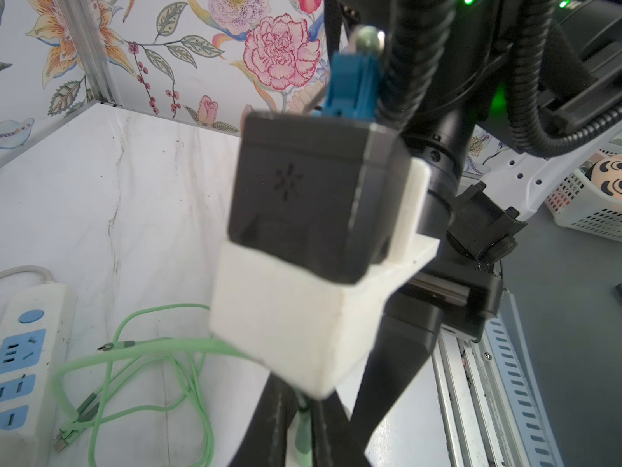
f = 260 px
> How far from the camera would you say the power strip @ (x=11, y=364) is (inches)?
9 in
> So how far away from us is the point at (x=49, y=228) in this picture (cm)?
36 cm
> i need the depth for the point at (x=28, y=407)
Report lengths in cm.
22 cm
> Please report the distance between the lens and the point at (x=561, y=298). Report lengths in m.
0.48 m
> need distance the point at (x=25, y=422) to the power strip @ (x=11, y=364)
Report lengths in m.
0.06 m
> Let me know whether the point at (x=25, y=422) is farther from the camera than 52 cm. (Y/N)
N
